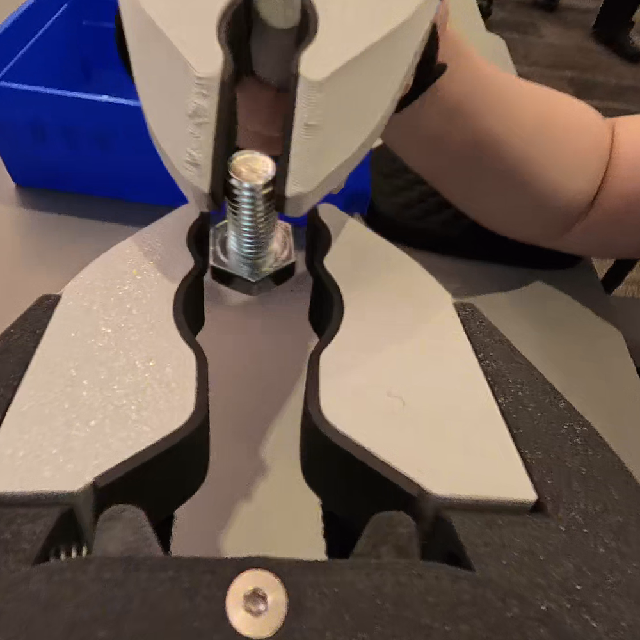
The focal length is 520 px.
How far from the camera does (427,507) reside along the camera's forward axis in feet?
0.23

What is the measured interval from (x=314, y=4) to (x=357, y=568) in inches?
3.59

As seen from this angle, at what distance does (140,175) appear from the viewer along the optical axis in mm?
364

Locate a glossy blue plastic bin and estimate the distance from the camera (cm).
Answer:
[47,107], 31.1 cm

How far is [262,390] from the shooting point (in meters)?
0.32

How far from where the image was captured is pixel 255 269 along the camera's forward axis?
10.7cm

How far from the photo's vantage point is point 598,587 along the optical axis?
0.209ft

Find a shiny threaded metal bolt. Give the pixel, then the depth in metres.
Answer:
(249, 214), 0.091 metres

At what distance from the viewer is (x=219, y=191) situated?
84 mm

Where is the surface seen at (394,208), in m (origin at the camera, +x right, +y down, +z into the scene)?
(0.056, -0.091, 0.406)

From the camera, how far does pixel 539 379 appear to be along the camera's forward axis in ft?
0.28

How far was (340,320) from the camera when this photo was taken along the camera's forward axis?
0.09 metres

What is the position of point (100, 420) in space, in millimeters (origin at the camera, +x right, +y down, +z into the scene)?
(-31, 13, 71)
